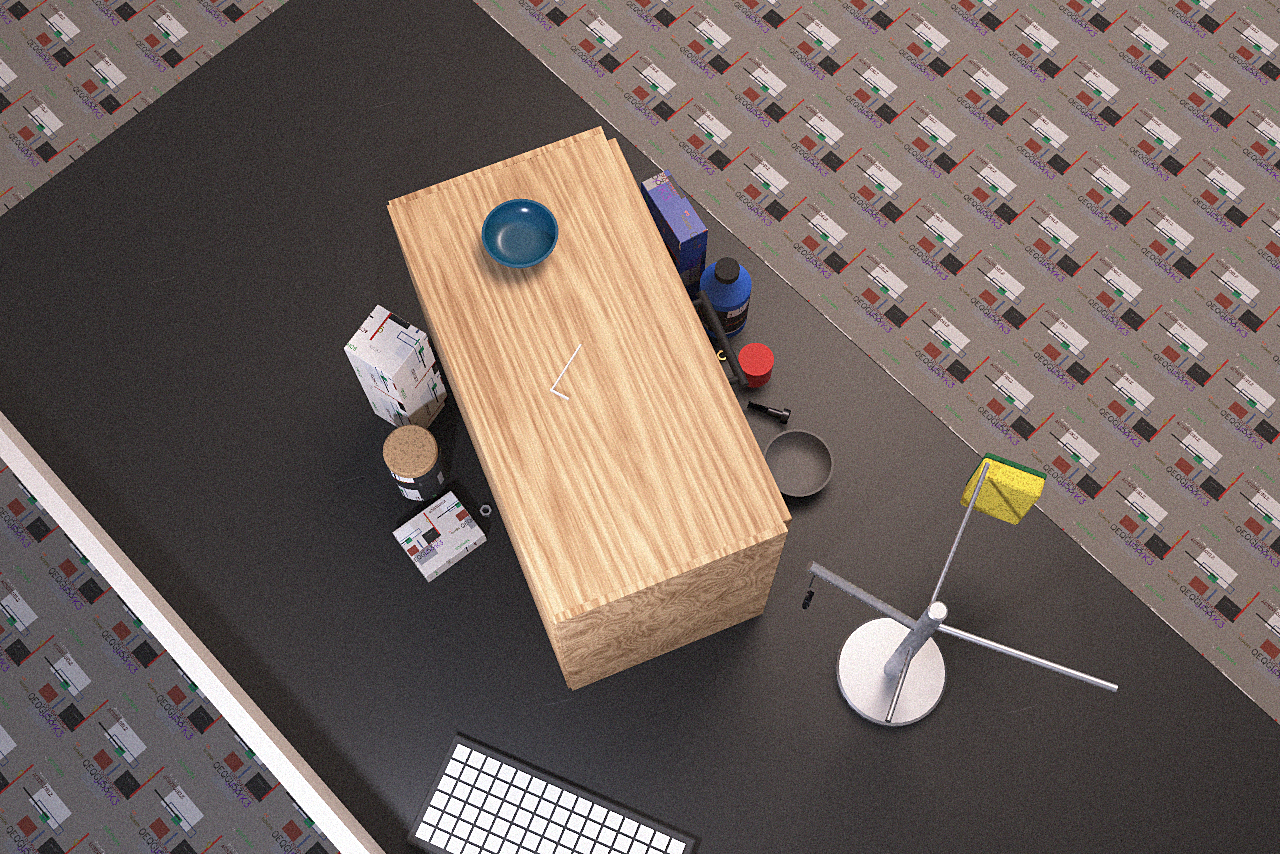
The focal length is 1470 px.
**Let me know the depth of pixel (1157,37). Tell me briefly.**
2.86 meters from the camera.

**Can you tell how far the bolt at (772,412) is from the camera? Tell me briefly.**
Close to 1.83 meters.

**Tell which is farther away: pixel (1239,177) or the bowl at (520,233). Tell me briefly.**
Pixel (1239,177), by depth.

